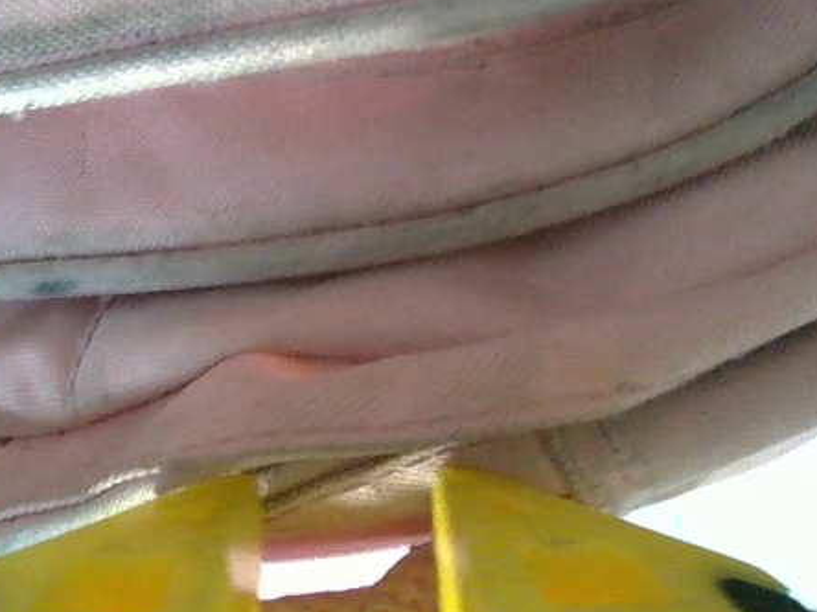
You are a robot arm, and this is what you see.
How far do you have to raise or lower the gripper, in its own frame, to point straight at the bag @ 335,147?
4.5 cm up
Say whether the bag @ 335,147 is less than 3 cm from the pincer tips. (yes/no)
no
